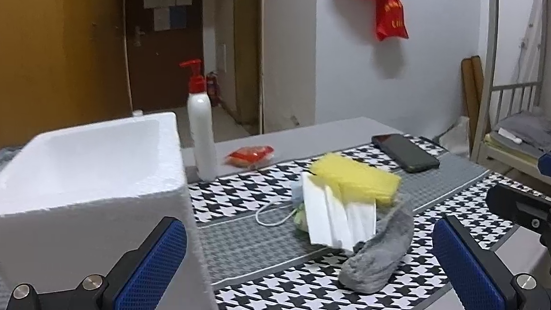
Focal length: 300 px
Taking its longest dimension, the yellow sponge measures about 0.114 metres.
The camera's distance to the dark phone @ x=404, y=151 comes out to 0.582 metres.
